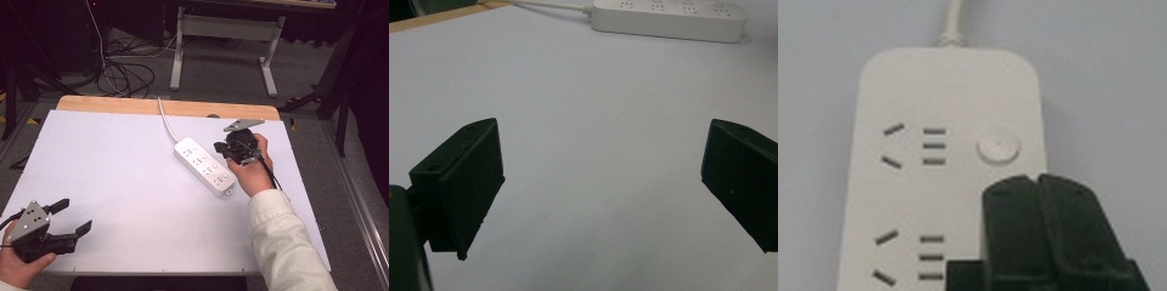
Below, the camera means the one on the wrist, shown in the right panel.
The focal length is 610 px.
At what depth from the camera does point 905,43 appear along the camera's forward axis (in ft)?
0.914

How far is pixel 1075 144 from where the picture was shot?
0.831ft

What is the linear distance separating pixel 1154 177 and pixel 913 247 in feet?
0.363

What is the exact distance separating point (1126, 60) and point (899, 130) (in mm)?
122

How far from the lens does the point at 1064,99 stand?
0.874 feet

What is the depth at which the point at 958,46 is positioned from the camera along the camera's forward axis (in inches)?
9.81

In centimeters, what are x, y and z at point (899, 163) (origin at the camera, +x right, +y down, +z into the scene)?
(-2.4, 0.6, 20.5)

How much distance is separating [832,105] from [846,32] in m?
0.042

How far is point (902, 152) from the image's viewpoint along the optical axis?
208 mm

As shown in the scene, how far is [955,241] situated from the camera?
0.190 metres

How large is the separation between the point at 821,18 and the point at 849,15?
0.042 ft

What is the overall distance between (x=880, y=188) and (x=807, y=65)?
94 mm

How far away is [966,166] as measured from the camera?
207 millimetres

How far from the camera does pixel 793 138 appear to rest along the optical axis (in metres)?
0.246

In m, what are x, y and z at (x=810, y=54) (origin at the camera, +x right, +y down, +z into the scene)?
(-0.072, -0.040, 0.272)

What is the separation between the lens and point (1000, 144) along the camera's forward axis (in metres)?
0.211

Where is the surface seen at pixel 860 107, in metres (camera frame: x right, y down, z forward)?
(-0.040, -0.013, 0.217)

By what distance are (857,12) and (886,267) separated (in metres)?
0.146
